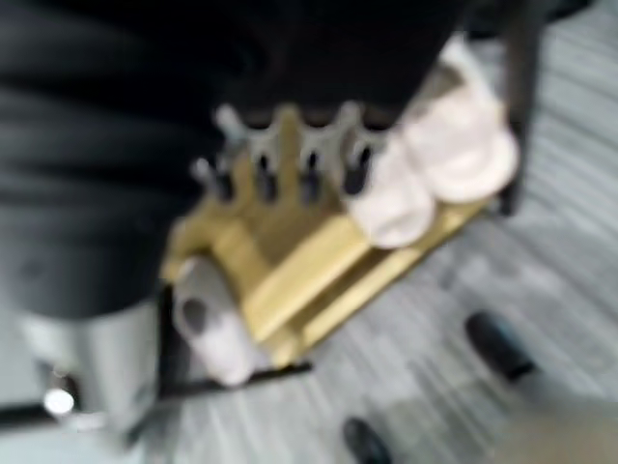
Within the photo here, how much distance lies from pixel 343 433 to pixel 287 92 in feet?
2.391

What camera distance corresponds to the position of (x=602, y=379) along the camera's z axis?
45.7 cm

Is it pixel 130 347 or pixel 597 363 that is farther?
pixel 597 363

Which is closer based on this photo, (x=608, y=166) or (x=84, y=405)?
(x=84, y=405)

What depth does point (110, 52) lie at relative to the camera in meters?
0.082

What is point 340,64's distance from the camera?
3.18 inches

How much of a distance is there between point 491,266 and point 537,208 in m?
0.135

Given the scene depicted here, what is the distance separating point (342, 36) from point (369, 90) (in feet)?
0.064

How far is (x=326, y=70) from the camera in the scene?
82mm

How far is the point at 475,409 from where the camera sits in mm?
541

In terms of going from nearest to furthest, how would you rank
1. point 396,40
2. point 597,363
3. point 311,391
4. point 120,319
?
1. point 396,40
2. point 120,319
3. point 597,363
4. point 311,391

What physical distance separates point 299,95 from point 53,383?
0.711ft

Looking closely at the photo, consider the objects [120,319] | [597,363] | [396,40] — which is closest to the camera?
[396,40]

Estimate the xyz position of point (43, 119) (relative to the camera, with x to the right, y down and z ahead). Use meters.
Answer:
(-0.074, -0.037, 0.089)

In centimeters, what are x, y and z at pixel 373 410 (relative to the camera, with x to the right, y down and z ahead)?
(16.4, 34.1, 63.7)

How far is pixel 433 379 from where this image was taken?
592mm

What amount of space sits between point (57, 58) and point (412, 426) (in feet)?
2.330

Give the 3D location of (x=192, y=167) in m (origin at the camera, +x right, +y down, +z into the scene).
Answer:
(-0.041, -0.032, 0.124)

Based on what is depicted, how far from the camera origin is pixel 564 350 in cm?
49.5

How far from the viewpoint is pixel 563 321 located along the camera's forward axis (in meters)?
0.507

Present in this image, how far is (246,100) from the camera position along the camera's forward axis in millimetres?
94

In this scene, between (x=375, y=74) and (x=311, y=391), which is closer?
(x=375, y=74)

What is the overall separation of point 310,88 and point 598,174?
0.704 metres
